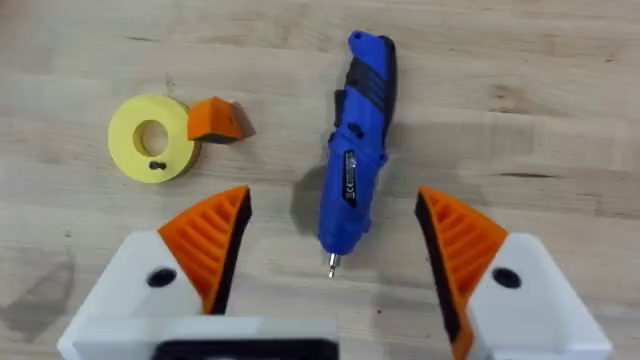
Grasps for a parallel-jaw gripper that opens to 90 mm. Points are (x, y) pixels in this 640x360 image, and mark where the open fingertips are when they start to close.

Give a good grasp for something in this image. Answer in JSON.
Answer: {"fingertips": [[318, 140], [397, 152]]}

